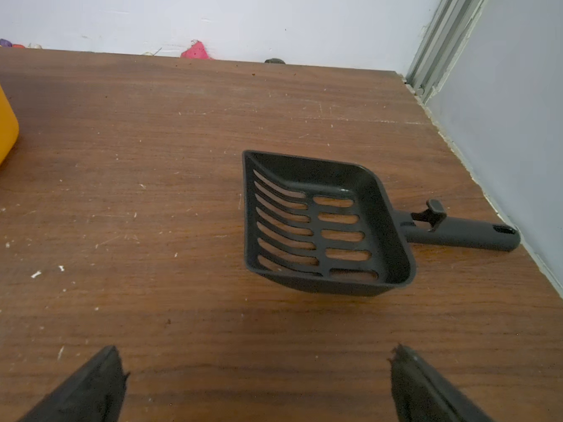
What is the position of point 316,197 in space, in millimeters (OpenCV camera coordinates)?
(28, -11, 246)

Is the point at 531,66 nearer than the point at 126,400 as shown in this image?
No

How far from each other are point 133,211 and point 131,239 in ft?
0.079

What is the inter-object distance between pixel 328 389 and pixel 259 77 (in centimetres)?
33.8

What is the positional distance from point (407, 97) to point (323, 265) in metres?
0.295

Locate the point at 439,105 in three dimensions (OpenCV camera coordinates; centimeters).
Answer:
(23.7, -15.1, 45.7)

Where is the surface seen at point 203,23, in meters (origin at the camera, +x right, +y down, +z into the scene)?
(-0.100, -0.223, 0.347)

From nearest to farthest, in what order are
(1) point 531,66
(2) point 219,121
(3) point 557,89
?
(2) point 219,121
(3) point 557,89
(1) point 531,66

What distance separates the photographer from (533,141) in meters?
0.338

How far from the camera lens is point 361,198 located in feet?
0.815

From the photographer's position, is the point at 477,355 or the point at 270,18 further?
the point at 270,18

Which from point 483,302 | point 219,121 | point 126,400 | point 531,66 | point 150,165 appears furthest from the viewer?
point 531,66

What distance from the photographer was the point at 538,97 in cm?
33.9

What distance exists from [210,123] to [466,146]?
0.352 metres

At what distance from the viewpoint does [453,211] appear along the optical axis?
26.5 cm

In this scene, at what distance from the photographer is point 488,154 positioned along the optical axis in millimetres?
388

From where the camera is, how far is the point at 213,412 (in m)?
0.143

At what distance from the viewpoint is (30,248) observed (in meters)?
0.172

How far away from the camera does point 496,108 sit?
383 millimetres

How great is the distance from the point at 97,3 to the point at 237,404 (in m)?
0.424

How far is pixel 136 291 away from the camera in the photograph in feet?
0.560

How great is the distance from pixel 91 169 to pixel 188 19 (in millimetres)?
231
